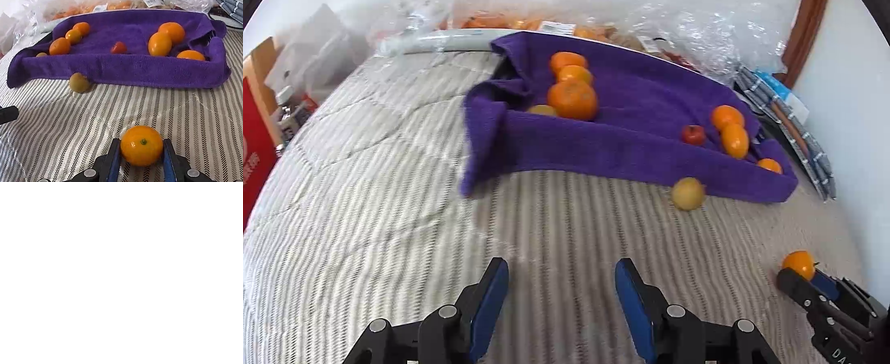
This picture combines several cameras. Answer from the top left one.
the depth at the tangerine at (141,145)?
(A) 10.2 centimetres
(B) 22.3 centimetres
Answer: A
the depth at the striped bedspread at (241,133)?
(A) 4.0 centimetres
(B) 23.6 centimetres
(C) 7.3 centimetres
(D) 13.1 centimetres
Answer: D
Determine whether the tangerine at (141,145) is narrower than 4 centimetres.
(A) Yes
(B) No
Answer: A
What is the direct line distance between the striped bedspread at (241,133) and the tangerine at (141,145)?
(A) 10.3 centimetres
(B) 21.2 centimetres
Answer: A
